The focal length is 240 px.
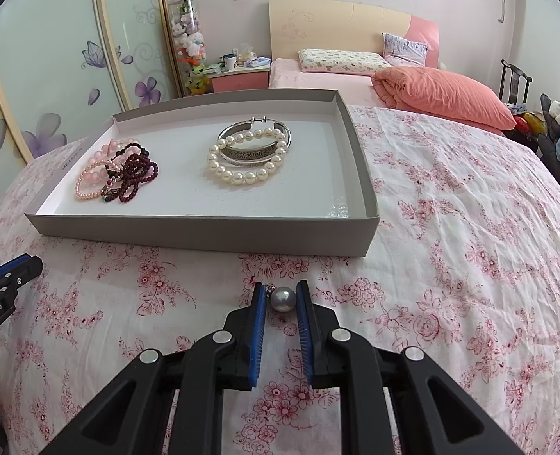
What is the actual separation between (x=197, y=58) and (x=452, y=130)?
2.007m

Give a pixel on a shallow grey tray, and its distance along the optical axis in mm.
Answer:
[204,234], 133 mm

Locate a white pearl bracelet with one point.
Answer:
(241, 177)

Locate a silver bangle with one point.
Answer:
(250, 150)

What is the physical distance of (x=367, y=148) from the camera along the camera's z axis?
0.728 ft

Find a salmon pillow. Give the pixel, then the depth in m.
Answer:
(445, 93), 0.743 m

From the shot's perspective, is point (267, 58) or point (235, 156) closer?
point (235, 156)

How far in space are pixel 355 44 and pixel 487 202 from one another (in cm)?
204.8

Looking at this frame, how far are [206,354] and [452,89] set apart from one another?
1230 mm

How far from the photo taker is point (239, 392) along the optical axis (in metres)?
0.096

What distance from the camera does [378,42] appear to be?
144.8cm

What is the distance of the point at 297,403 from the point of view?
3.61 inches

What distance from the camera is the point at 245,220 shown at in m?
0.119

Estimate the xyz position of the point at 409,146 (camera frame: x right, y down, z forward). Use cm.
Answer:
(14.2, -8.9, 22.6)

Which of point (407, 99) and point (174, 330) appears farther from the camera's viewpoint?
point (407, 99)

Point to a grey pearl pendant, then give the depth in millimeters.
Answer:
(282, 300), 119 millimeters

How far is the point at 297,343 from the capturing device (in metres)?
0.112

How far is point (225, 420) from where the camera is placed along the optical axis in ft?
0.281

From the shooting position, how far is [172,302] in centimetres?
12.8

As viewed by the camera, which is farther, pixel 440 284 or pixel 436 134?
pixel 436 134

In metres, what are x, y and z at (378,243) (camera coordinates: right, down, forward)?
(0.064, 0.010, 0.148)

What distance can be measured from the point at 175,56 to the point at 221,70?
58.2cm
